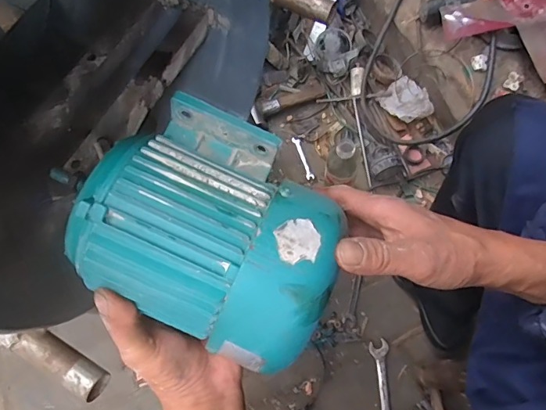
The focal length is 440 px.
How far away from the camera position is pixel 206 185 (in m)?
0.300

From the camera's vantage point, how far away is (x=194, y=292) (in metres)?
0.290

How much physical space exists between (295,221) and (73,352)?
0.220 m

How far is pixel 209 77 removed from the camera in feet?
1.825

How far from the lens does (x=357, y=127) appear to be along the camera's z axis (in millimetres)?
1021

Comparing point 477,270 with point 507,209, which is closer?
point 477,270

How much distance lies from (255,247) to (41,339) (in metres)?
0.211

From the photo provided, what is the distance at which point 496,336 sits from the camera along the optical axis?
18.33 inches

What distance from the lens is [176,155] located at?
0.311 m

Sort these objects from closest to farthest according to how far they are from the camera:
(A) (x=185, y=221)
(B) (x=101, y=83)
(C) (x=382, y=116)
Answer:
(A) (x=185, y=221)
(B) (x=101, y=83)
(C) (x=382, y=116)

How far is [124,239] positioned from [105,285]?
0.127ft

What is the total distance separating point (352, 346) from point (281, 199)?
661 mm

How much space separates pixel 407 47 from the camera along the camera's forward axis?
3.208 feet

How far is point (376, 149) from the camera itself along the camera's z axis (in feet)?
3.155

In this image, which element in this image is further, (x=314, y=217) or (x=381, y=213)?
(x=381, y=213)

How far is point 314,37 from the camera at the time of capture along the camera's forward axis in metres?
1.077

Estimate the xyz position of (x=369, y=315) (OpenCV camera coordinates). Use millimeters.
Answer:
(197, 224, 893)

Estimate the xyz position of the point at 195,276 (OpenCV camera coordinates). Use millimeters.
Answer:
(-50, 46, 287)

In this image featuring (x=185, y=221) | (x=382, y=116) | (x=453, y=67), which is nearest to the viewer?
(x=185, y=221)

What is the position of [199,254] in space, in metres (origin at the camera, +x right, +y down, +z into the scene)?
(-0.047, 0.032, 0.285)

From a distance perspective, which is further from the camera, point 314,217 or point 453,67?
point 453,67

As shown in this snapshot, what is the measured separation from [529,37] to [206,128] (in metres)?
0.747

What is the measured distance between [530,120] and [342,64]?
0.678m
